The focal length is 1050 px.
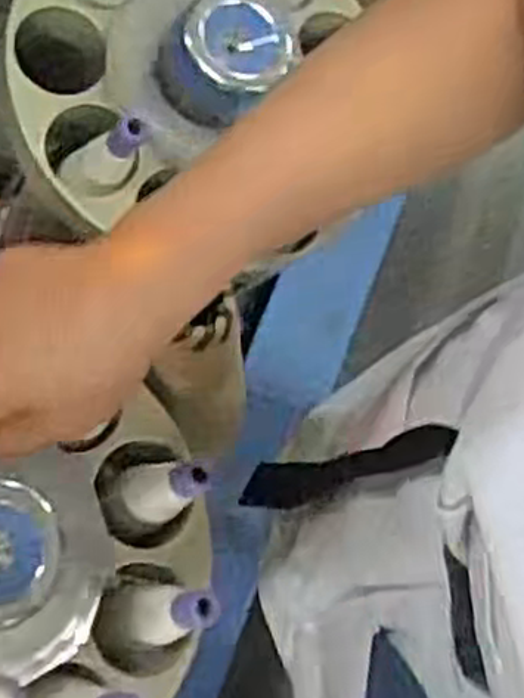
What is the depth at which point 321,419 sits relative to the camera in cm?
70.7

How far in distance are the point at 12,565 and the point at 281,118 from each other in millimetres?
246

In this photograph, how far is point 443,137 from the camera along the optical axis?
43.0 centimetres

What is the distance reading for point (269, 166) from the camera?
41.6 centimetres

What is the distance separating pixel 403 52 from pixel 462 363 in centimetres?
15.4

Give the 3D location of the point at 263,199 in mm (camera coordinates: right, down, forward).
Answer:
(0, -60, 420)

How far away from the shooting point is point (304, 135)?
41.6cm

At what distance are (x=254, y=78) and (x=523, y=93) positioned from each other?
222 millimetres

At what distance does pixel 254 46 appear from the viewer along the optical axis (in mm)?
607

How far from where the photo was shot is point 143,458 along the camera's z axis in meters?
0.61

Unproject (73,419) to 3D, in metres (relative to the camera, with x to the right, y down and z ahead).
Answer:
(-0.076, 0.028, 0.420)

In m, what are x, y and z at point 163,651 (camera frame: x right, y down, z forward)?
(-0.054, 0.162, 0.576)

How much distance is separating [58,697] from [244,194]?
0.30 meters

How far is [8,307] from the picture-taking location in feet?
1.34

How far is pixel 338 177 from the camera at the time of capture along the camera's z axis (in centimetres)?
42.6

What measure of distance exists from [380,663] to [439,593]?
0.154ft

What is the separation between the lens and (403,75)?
0.41m

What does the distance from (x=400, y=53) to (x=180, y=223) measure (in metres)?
0.11
